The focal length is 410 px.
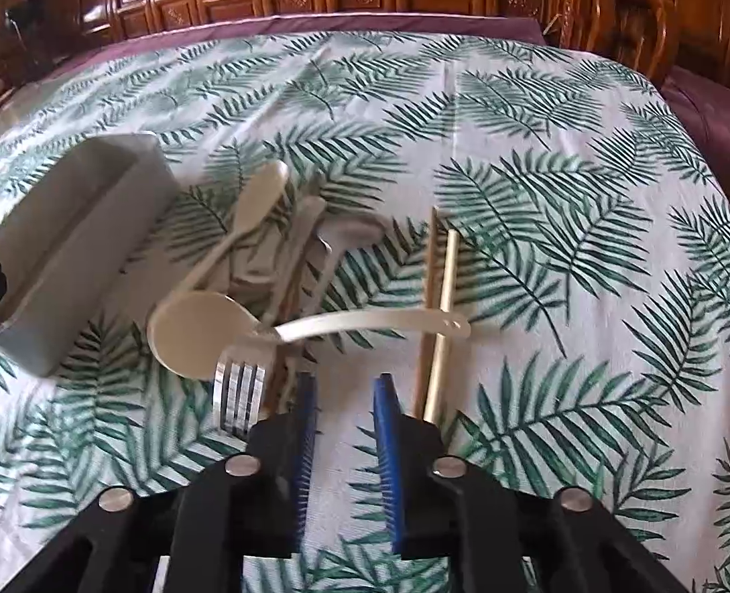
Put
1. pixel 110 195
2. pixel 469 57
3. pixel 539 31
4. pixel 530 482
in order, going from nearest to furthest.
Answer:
pixel 530 482 < pixel 110 195 < pixel 469 57 < pixel 539 31

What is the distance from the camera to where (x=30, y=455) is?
0.180 metres

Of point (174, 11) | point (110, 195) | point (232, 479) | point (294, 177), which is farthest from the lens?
point (174, 11)

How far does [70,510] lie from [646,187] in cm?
48.6

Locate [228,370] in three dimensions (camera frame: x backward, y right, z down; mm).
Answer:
(-197, -68, 38)

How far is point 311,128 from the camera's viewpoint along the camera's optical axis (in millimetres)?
366

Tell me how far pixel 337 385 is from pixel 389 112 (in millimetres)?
284

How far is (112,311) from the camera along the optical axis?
246 mm

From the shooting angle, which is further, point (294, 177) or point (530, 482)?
point (294, 177)

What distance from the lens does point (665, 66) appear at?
49.1cm

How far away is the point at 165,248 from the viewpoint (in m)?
0.280

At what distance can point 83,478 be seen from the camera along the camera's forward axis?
0.576 ft

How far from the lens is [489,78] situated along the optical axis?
428 millimetres

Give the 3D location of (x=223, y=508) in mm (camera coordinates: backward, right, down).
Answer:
(-65, -25, 39)

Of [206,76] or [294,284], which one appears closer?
[294,284]

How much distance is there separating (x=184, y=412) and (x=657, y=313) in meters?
0.294

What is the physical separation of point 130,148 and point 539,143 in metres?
0.370

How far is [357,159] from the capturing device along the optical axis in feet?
1.081

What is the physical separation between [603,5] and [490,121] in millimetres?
414

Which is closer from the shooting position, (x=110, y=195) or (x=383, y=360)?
(x=383, y=360)

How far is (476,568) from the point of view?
54 mm

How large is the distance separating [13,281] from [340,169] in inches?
12.01

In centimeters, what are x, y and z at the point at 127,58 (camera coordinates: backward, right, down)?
(-63.6, -48.0, -48.5)
